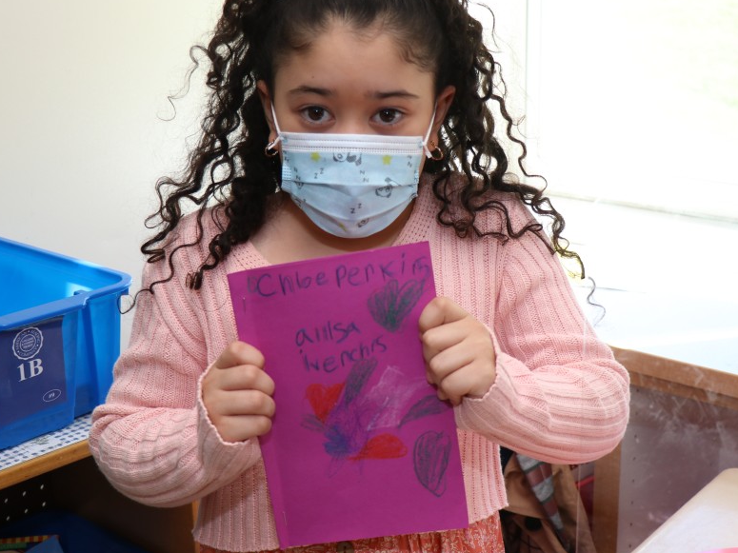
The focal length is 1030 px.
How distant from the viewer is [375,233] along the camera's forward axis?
3.67ft

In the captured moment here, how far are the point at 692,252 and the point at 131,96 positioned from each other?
112 cm

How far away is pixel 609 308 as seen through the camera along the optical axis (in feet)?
6.06

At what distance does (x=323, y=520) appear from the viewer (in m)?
1.03

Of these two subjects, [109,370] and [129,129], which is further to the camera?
[129,129]

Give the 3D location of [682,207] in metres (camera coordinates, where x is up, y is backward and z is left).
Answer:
(0.14, -2.06, -0.63)

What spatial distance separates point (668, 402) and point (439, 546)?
462mm

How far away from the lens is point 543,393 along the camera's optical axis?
1.00 meters

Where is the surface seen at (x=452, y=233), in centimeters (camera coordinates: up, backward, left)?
(5, -112, -9)

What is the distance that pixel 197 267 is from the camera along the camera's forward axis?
111 cm

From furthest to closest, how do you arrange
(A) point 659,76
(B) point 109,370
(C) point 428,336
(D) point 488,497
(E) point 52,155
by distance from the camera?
(A) point 659,76 → (E) point 52,155 → (B) point 109,370 → (D) point 488,497 → (C) point 428,336

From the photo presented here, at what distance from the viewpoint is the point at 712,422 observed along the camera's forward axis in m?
1.33

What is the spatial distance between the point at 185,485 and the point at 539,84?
1.79 m

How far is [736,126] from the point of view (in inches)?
86.2

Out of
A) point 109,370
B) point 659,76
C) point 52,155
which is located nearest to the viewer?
point 109,370

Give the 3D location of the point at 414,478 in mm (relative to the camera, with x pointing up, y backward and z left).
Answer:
(-199, -1023, -45)

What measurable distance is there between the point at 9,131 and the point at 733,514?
1.38m

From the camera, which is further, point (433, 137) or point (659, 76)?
point (659, 76)

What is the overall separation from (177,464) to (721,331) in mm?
1016

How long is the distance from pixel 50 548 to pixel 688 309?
1.13 m

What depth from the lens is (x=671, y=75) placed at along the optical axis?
90.6 inches

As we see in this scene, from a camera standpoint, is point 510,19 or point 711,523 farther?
point 510,19

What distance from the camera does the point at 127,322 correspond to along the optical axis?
7.00 feet
